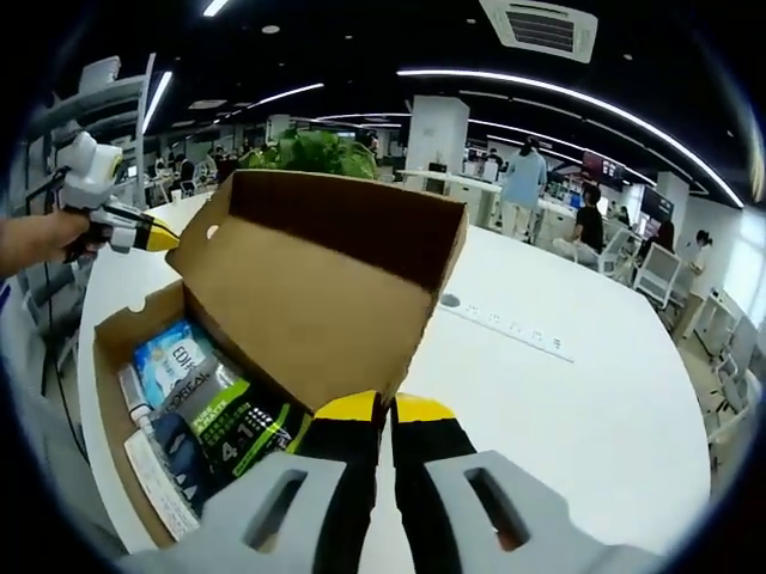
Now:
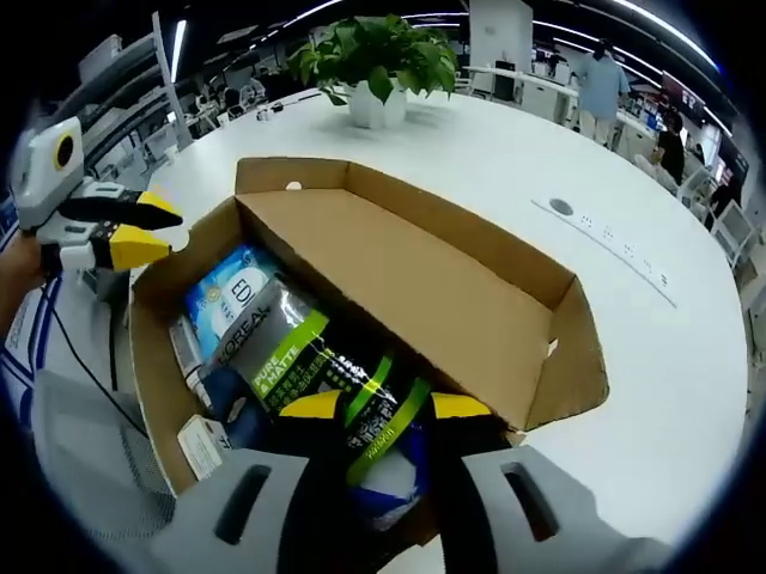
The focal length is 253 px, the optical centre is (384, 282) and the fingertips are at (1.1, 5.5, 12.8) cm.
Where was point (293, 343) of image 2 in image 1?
[223, 398]
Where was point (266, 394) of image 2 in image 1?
[201, 431]
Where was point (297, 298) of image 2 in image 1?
[229, 368]
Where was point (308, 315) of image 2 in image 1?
[236, 380]
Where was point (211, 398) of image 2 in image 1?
[155, 430]
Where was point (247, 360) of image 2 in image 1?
[189, 409]
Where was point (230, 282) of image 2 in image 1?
[172, 347]
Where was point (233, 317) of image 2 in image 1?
[175, 374]
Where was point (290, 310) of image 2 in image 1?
[223, 376]
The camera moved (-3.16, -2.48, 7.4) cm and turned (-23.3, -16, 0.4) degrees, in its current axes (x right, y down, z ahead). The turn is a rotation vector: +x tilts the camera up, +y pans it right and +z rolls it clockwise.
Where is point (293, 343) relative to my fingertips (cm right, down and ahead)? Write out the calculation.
Match in image 1: (223, 398)
Lens distortion: too large to triangulate
Depth ≈ 14.9 cm
Right of the camera ≈ -5.7 cm
Down from the camera ≈ 3.9 cm
From the fingertips = (right, down, depth) - fingertips = (-5.7, 3.9, 14.9) - (1.1, 5.5, 12.8) = (-6.8, -1.6, 2.1) cm
Is that point where the fingertips would close? no
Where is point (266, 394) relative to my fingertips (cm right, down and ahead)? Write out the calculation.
Match in image 1: (201, 431)
Lens distortion: too large to triangulate
Depth ≈ 13.4 cm
Right of the camera ≈ -7.3 cm
Down from the camera ≈ 6.9 cm
From the fingertips = (right, down, depth) - fingertips = (-7.3, 6.9, 13.4) - (1.1, 5.5, 12.8) = (-8.4, 1.4, 0.6) cm
Is that point where the fingertips would close? no
